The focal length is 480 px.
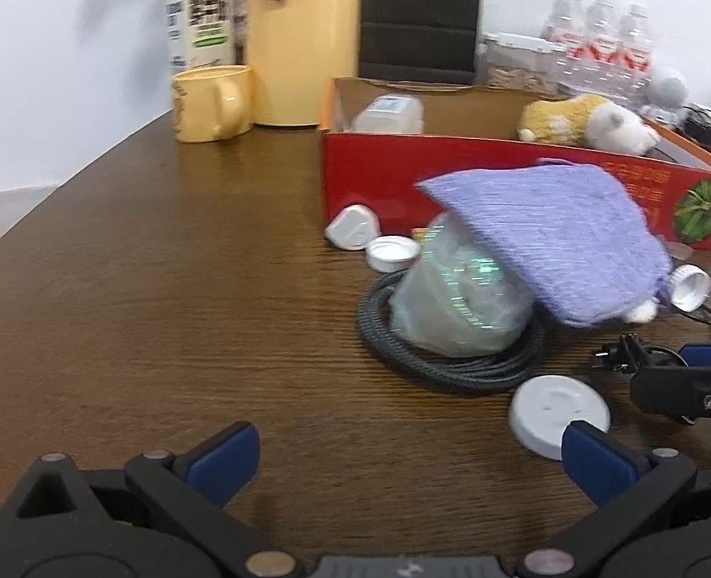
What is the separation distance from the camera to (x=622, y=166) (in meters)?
0.273

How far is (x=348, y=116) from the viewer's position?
0.471m

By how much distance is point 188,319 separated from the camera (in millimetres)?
240

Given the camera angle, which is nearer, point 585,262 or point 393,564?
point 393,564

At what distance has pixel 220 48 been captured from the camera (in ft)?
1.897

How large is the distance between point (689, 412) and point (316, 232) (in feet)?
0.811

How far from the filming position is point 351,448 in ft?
0.573

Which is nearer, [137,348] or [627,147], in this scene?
[137,348]

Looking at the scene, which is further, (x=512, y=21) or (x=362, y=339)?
(x=512, y=21)

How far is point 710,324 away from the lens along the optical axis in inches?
9.18

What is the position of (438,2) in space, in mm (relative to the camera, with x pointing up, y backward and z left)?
(401, -570, -104)

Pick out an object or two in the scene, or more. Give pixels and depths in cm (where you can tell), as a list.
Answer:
- mug (211, 102): 47.4 cm
- cable (622, 357)
- white round lid (555, 408): 17.3 cm
- thick coiled cord (447, 373)
- yellow thermos (304, 23): 47.7 cm

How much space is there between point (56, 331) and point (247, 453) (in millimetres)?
175

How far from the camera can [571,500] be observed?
0.149 m

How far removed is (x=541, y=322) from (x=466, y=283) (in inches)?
2.62

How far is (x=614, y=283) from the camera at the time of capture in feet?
0.632

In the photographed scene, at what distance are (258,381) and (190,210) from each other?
0.650 ft

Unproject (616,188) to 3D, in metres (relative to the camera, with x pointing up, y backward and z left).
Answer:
(0.062, -0.252, -0.155)
